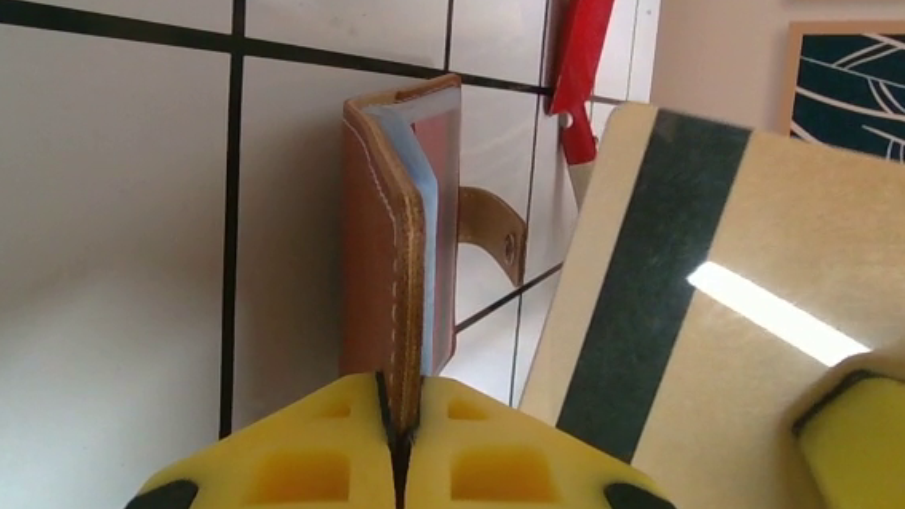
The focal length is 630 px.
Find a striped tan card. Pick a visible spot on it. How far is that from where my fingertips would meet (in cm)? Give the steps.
Where the fingertips would meet: pixel (400, 410), depth ~ 9.4 cm
Striped tan card: pixel (682, 273), depth ~ 8.7 cm
Ahead = object depth - fingertip depth = 8.7 - 9.4 = -0.7 cm
Right of the fingertips ~ 3.9 cm
Down from the fingertips ~ -2.1 cm
Total distance = sqrt(ahead**2 + right**2 + down**2) = sqrt((-0.7)**2 + 3.9**2 + (-2.1)**2) = 4.5 cm
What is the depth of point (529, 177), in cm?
31.0
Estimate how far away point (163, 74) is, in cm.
12.3
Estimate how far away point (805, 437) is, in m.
0.090
